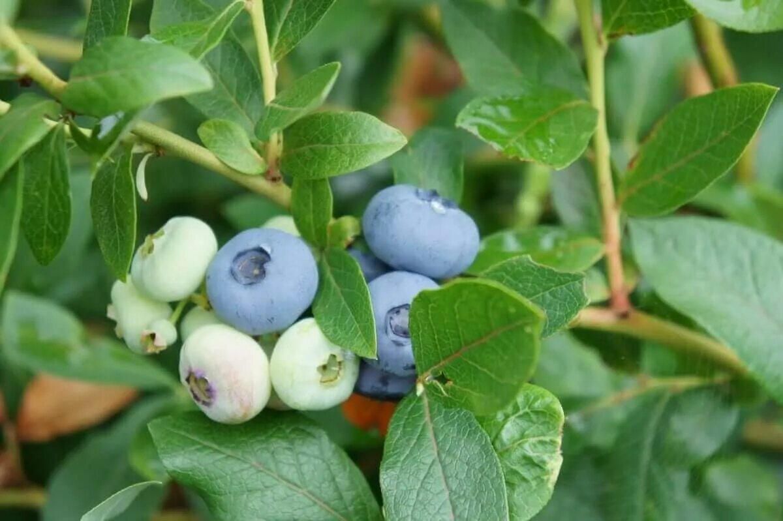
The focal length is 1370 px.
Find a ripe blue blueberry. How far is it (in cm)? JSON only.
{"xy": [419, 231], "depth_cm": 18.5}
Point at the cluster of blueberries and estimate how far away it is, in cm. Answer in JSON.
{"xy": [277, 304], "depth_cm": 17.9}
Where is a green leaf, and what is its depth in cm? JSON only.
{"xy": [91, 361], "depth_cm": 27.3}
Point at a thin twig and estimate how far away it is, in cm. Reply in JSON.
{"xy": [721, 77], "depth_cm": 25.9}
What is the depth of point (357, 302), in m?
0.179
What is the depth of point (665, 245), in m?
0.217
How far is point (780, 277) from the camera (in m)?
0.215
